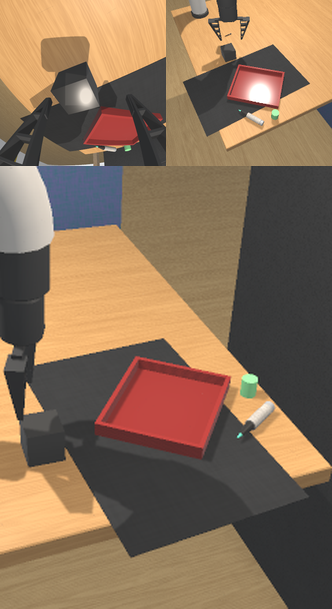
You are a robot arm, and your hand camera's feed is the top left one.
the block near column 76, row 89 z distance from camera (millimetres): 130
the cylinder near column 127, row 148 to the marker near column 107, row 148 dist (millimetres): 75
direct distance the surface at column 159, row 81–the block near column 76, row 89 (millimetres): 171
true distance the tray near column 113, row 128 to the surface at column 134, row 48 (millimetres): 209
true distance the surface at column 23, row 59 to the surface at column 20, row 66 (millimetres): 17
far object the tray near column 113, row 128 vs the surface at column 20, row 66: tray near column 113, row 128
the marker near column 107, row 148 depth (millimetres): 327
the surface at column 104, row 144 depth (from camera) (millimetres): 290
